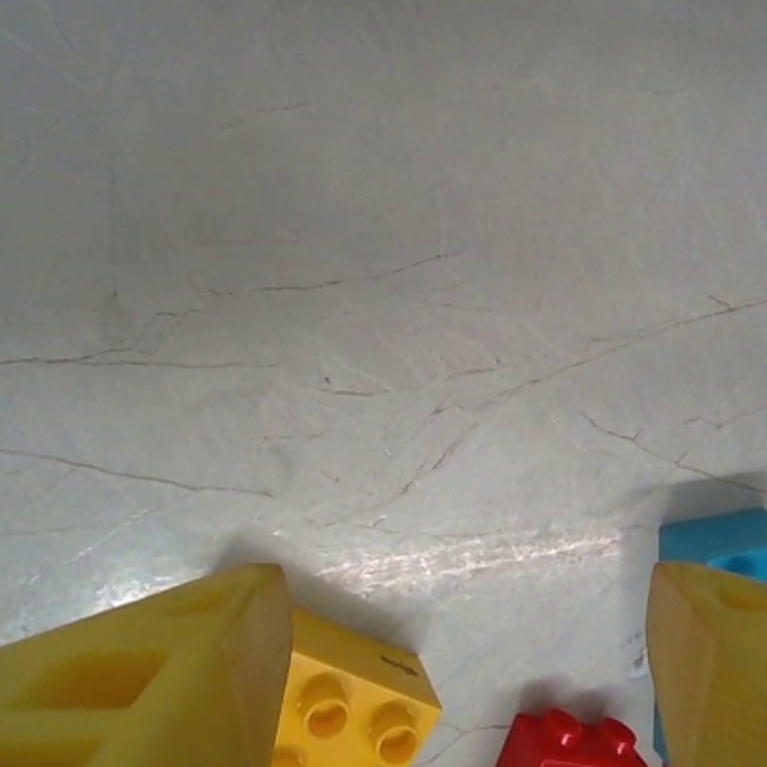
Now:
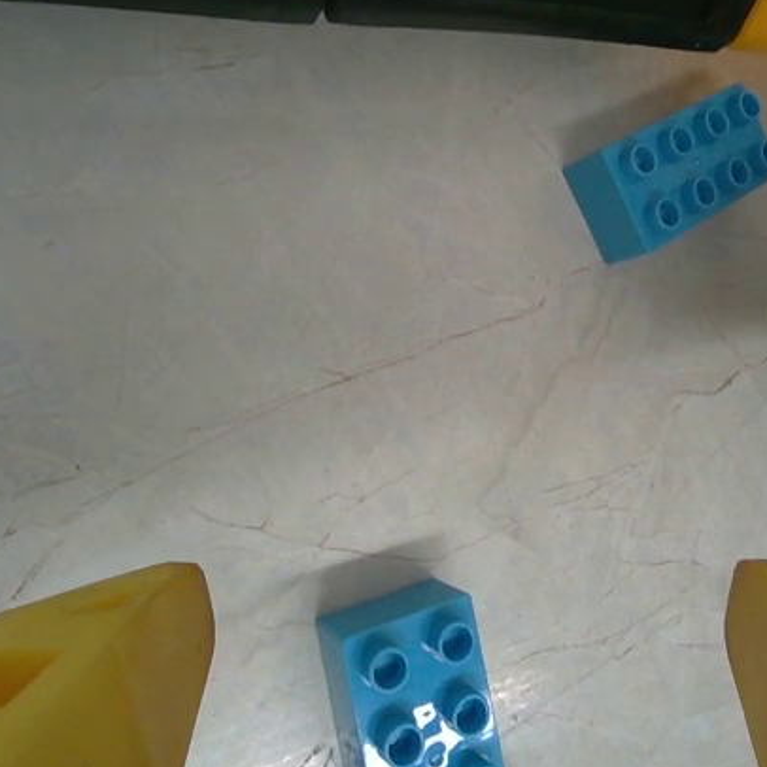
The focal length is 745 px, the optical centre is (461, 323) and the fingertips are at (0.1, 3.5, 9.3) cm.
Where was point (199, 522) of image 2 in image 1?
[585, 426]
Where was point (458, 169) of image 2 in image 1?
out of view
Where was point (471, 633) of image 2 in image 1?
out of view
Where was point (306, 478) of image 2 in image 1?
[678, 400]
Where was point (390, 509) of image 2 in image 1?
[739, 439]
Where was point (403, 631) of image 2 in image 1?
[760, 560]
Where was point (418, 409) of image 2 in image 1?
out of view
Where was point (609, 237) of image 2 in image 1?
out of view
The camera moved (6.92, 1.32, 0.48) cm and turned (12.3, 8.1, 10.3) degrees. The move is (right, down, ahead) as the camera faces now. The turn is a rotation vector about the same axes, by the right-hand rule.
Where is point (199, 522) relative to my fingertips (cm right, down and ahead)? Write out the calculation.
In image 1: (585, 426)
Lens distortion: small
Without the rotation = (585, 426) rotated by (-12.3, -8.1, -10.3) degrees = (514, 577)
Shift in x = 514 − 199 = 315 px
Pixels from centre = 514 − 461 = 53 px
Depth = (focal length × move right − pixels from centre × move ahead) / shift = (745 × 6.92 − 53 × 0.48) / 315 = (5155.4 − 25.44) / 315 = 5129.96 / 315 = 16.3 cm
Right of the camera = (x − centre x) × depth / focal length = (199 − 461) × 16.3 / 745 = -5.7 cm
Down from the camera = (y − centre y) × depth / focal length = (522 − 323) × 16.3 / 745 = 4.4 cm
From the fingertips = (right, down, depth) − fingertips = (-5.7, 4.4, 16.3) − (0.1, 3.5, 9.3) = (-5.8, 0.9, 7.0) cm
Between the fingers? no
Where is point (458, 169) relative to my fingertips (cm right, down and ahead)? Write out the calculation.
In image 1: out of view, so can't triangulate
Depth by eye ≈ 20.2 cm
Right of the camera = (x − centre x) × depth / focal length = (458 − 461) × 20.2 / 745 = -0.1 cm
Down from the camera = (y − centre y) × depth / focal length = (169 − 323) × 20.2 / 745 = -4.2 cm
From the fingertips = (right, down, depth) − fingertips = (-0.1, -4.2, 20.2) − (0.1, 3.5, 9.3) = (-0.2, -7.7, 10.9) cm
Between the fingers? no
